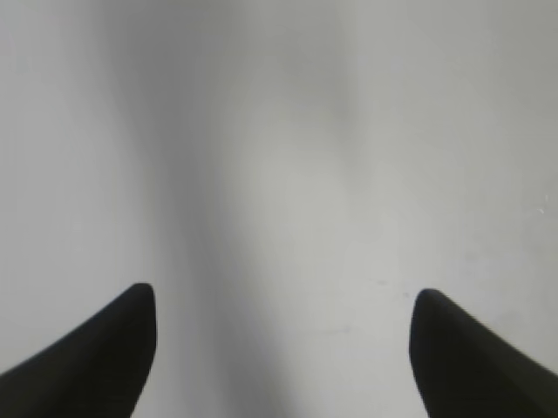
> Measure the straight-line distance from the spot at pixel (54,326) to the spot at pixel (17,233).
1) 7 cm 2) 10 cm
1) 7 cm
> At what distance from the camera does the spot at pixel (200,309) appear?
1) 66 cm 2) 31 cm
2) 31 cm
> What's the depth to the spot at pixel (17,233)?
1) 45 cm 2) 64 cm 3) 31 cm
3) 31 cm
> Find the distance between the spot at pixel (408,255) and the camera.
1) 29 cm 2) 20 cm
1) 29 cm
